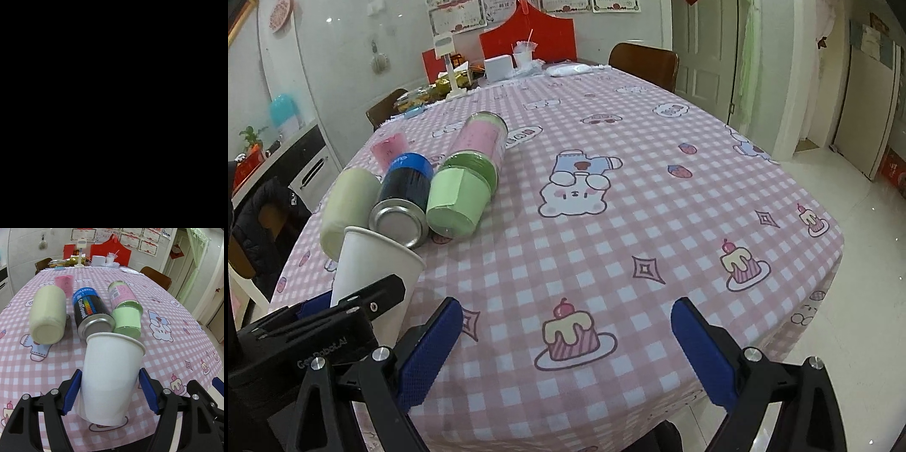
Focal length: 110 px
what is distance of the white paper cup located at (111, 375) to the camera 8.9 centimeters.
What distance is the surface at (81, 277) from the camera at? 43.5 centimeters.
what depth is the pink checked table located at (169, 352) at 22.0 centimeters.
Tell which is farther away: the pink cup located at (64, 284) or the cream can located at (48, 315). The pink cup.
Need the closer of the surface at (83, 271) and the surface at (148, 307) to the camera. The surface at (148, 307).
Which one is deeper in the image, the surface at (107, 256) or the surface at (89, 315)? The surface at (107, 256).
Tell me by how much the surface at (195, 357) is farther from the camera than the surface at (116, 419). 14.8 centimeters.
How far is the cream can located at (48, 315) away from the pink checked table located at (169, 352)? 25.1 centimeters.
